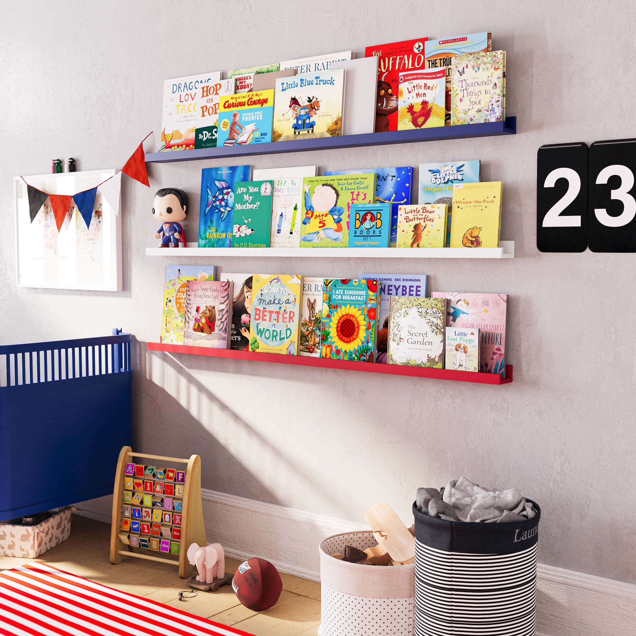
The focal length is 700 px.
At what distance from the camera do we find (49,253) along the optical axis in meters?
3.32

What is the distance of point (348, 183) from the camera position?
2.37m

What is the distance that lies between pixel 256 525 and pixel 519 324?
4.22 ft

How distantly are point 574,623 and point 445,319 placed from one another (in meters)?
0.96

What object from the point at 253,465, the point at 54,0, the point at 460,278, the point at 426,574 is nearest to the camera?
the point at 426,574

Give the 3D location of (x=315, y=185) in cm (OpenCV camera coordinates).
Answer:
(-1, -47, 245)

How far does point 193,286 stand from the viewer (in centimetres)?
276

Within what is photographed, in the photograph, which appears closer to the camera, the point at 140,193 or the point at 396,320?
the point at 396,320

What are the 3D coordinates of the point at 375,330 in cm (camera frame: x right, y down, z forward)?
(19, 4, 231)

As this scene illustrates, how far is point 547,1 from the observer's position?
2020mm

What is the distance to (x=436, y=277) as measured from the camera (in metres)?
2.25

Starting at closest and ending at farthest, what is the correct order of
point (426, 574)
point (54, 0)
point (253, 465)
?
1. point (426, 574)
2. point (253, 465)
3. point (54, 0)

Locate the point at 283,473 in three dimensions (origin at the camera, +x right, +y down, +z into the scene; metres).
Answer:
(-0.13, 0.58, 2.62)

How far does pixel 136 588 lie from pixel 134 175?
1.62 meters

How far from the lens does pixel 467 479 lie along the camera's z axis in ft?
6.88

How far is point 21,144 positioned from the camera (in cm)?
342

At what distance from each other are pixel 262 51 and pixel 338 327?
1.09 meters

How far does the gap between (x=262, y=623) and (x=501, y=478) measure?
0.87 m

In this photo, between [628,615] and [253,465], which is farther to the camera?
[253,465]

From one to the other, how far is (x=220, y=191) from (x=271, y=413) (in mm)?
880

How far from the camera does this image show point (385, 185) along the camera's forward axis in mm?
2316

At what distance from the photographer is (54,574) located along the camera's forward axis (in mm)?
2531

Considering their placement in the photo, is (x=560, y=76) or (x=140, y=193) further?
(x=140, y=193)
